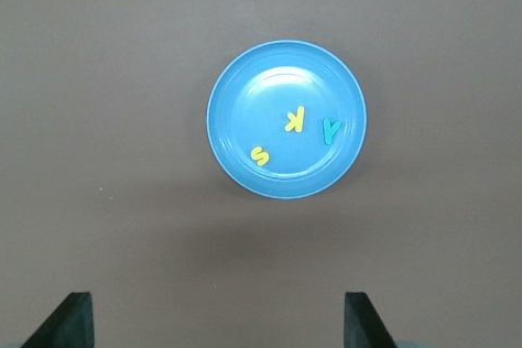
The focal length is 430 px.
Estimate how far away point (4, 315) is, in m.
0.596
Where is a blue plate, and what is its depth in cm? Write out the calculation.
Position in the image: (285, 112)
Edges: (230, 175), (342, 63)
Apparent span = √((342 - 230)² + (175 - 63)²) = 158 px
Actual span ≈ 19.6 cm
Depth = focal length × actual span / apparent span = 430 × 19.6 / 158 = 53.3 cm
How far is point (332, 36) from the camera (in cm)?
53.9
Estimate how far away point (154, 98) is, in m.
0.554
